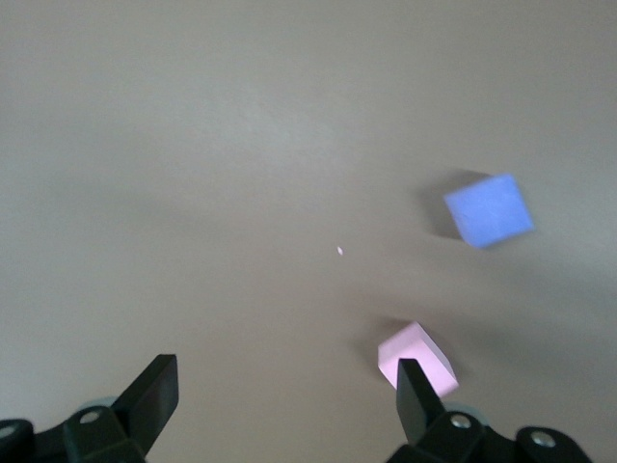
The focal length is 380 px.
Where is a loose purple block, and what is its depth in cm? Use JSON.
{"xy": [489, 208], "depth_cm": 37.7}
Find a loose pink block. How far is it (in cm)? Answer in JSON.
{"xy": [430, 363], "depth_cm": 40.8}
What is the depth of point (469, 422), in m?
0.104
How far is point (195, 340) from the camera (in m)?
0.525
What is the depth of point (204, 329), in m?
0.520
